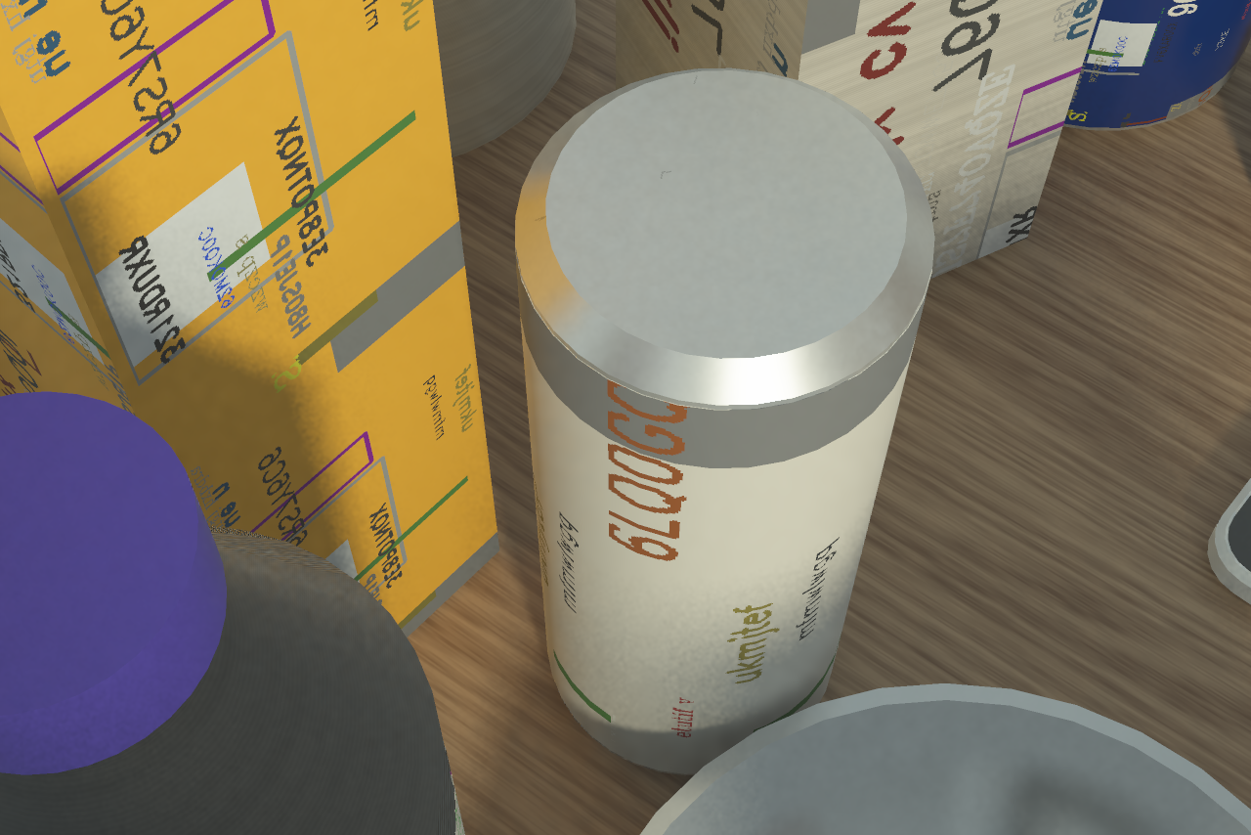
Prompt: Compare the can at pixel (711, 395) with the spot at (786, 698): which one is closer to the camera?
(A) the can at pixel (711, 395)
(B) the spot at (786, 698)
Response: A

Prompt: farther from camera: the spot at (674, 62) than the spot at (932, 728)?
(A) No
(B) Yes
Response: B

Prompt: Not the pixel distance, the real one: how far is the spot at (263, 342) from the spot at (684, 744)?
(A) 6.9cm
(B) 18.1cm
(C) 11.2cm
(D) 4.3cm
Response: C

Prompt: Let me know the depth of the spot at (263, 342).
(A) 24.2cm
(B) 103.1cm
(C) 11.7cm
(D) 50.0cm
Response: A

